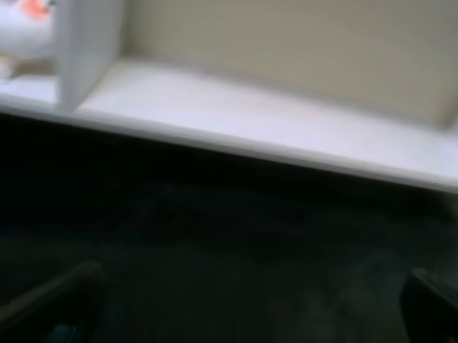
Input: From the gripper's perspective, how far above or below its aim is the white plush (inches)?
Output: Shift 2.1 inches up to line up.
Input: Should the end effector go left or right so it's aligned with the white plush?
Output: I'm going with left.
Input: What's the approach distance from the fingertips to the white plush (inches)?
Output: Something like 7.7 inches.
